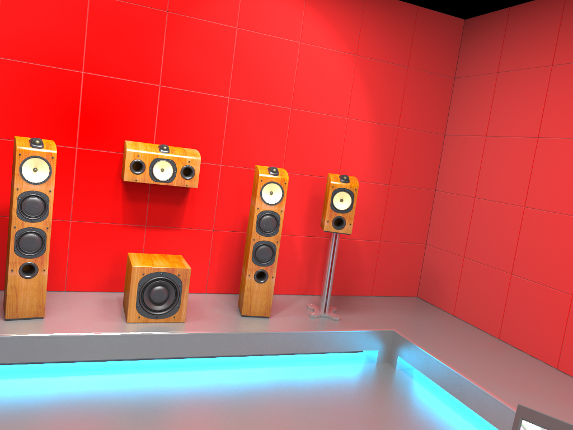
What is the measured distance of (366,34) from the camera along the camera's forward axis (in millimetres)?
3982

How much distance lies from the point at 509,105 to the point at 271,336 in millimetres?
2484

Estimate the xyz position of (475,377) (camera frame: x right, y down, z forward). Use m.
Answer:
(1.12, 0.96, 2.93)

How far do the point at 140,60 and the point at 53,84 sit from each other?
1.90 ft

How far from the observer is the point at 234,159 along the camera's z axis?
3749mm

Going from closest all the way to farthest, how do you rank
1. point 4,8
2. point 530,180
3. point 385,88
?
point 4,8 → point 530,180 → point 385,88

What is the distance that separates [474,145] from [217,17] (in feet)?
7.46

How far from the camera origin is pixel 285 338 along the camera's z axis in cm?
326

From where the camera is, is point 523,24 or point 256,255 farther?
point 523,24

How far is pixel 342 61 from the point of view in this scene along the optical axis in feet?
12.9

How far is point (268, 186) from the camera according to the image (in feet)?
11.0

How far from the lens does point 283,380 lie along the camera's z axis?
10.2ft

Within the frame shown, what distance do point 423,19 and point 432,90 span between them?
58 centimetres

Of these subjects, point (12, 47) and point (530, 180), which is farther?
point (530, 180)

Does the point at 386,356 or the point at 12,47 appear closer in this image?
the point at 12,47

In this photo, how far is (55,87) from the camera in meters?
3.23

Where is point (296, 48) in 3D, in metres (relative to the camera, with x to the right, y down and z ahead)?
(0.08, -1.27, 3.79)

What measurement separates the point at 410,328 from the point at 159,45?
2706 millimetres

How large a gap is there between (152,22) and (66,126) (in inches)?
35.9

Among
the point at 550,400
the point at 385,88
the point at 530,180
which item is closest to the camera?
the point at 550,400

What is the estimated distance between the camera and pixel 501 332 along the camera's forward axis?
3.69m

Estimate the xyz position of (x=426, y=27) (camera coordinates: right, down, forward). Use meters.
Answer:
(1.18, -1.58, 4.18)

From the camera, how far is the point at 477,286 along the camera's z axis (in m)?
3.94
